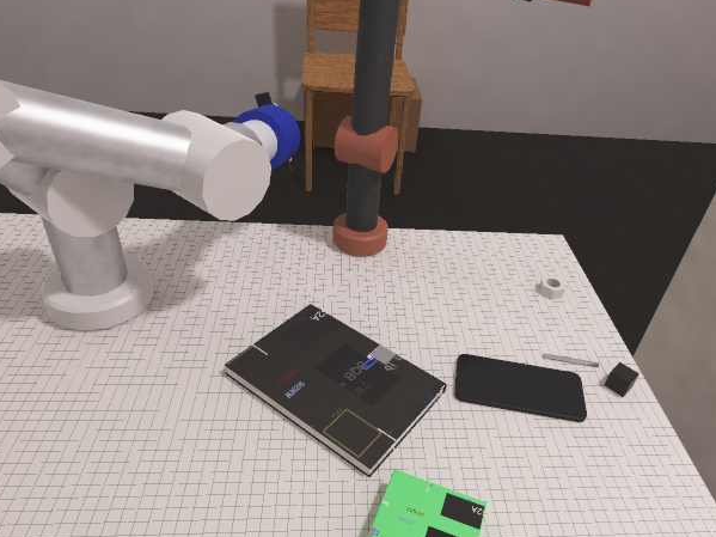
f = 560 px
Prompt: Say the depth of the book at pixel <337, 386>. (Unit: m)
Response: approximately 0.613m

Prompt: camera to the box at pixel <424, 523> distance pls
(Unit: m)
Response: approximately 0.480m

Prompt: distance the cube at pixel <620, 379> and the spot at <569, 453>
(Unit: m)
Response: approximately 0.121m

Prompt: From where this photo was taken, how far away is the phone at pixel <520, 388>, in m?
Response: approximately 0.632m

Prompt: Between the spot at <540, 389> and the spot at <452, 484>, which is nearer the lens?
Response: the spot at <452, 484>

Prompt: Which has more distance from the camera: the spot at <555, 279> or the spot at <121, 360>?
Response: the spot at <555, 279>

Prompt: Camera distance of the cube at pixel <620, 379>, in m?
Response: approximately 0.630m

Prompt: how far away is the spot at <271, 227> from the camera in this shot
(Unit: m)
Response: approximately 0.885m

